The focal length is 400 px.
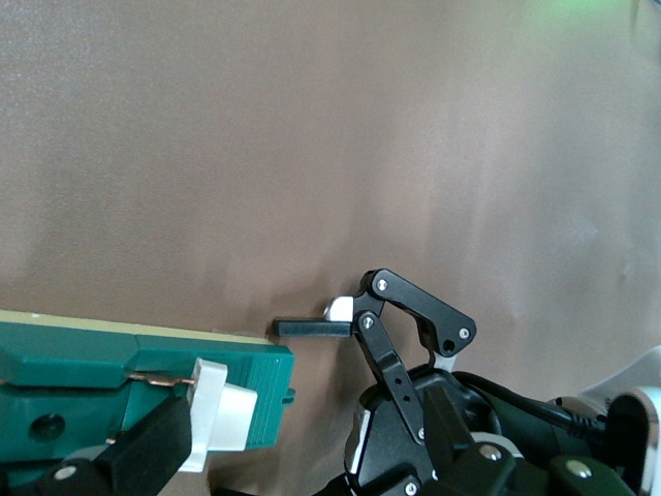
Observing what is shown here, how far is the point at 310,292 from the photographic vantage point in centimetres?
21.8

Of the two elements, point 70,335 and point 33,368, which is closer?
point 33,368

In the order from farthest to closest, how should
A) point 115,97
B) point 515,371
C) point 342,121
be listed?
point 515,371 → point 342,121 → point 115,97

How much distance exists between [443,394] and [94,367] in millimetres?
115

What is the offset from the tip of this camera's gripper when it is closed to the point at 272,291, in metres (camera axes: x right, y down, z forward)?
(-0.020, -0.038, 0.042)

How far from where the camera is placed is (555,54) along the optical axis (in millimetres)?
325

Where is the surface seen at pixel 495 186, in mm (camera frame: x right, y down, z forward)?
(121, -47, 298)

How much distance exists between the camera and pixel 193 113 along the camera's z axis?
17.5 cm

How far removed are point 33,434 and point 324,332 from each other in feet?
0.375

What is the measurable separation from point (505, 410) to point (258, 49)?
0.680 feet

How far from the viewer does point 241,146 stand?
189mm

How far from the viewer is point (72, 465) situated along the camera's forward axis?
0.335ft

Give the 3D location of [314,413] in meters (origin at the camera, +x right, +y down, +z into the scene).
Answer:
(-0.011, 0.094, 0.228)

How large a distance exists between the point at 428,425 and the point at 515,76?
27.0 centimetres

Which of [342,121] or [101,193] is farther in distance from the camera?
[342,121]

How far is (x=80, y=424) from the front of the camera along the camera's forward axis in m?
0.121

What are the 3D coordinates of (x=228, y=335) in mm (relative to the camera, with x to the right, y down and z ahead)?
(-50, 41, 191)

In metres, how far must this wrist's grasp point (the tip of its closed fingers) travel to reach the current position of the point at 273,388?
0.020

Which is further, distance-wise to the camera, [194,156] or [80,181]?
[194,156]

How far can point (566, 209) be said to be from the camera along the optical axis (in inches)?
14.14

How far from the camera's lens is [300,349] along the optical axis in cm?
21.9

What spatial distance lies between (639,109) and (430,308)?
0.401 metres

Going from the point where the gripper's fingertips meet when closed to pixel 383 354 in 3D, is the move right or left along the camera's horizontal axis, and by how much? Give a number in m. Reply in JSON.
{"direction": "right", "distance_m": 0.035}

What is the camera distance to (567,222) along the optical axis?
14.23 inches

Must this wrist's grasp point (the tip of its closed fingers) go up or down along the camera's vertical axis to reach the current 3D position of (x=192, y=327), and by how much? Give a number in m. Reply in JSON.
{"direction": "up", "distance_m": 0.024}

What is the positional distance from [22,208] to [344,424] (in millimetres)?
196

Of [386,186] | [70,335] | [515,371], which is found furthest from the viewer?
[515,371]
